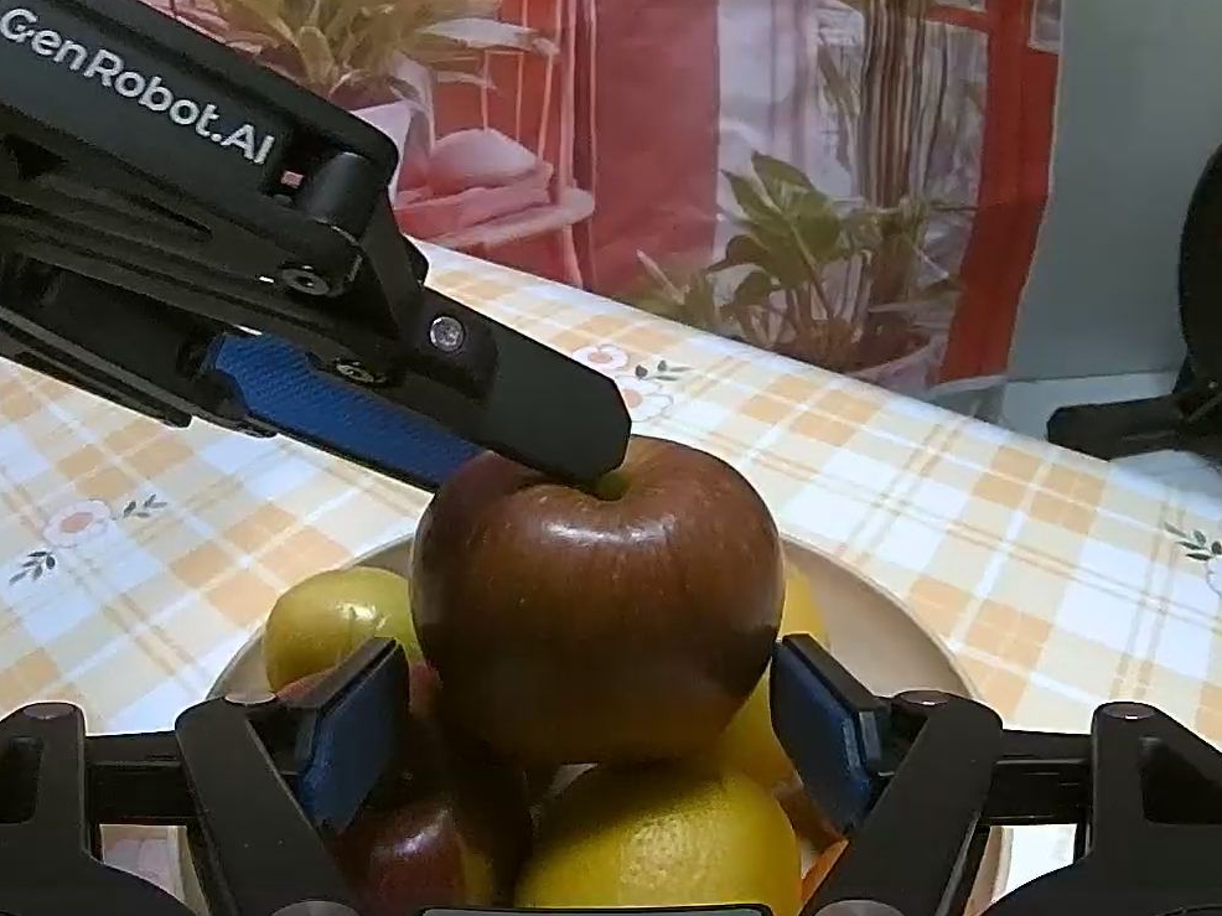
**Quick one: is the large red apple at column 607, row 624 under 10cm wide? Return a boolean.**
true

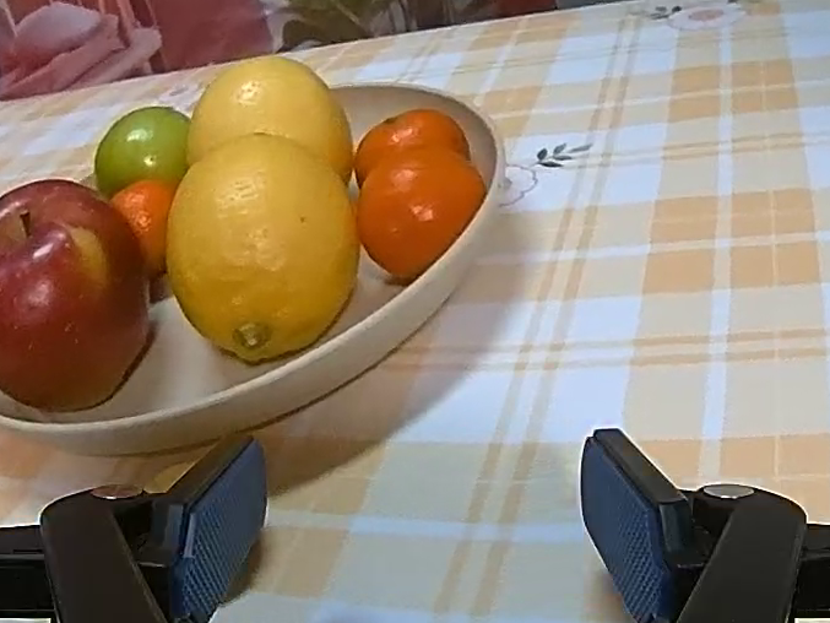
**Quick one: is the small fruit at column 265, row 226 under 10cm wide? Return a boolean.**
true

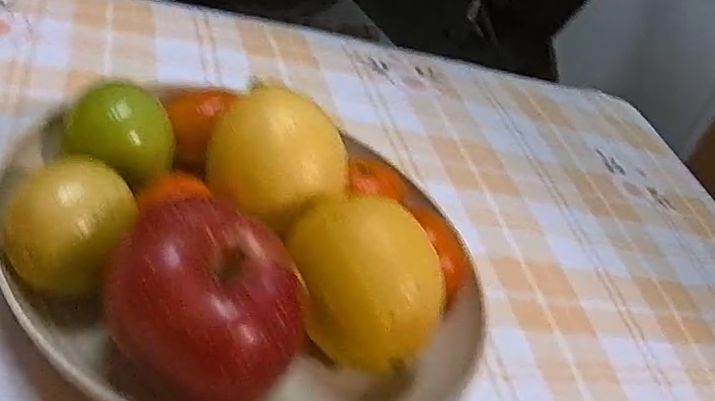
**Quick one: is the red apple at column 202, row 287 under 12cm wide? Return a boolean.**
true

